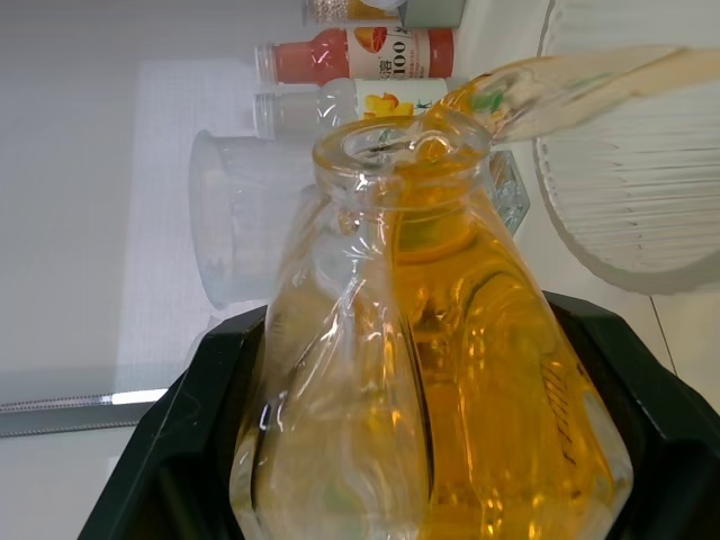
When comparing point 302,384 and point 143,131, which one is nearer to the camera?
point 302,384

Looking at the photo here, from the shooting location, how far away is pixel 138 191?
586 mm

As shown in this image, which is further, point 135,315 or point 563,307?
point 135,315

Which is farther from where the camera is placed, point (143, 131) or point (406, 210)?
point (143, 131)

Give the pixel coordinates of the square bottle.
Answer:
[428, 371]

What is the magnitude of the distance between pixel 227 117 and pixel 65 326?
1.150ft

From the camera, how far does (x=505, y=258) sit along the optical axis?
0.079m

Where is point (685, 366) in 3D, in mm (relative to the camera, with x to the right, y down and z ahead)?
(134, 40, 177)

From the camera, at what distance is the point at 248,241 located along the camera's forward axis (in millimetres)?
399

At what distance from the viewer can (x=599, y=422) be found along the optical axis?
6.2 centimetres

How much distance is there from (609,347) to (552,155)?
0.723 ft

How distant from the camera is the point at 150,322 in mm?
566

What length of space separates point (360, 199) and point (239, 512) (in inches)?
2.05

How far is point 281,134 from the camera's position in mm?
405

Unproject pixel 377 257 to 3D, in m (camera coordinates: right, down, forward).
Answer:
(0.003, -0.002, 0.075)

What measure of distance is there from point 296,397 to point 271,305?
0.021 metres

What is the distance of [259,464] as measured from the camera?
0.062m

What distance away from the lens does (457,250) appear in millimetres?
78
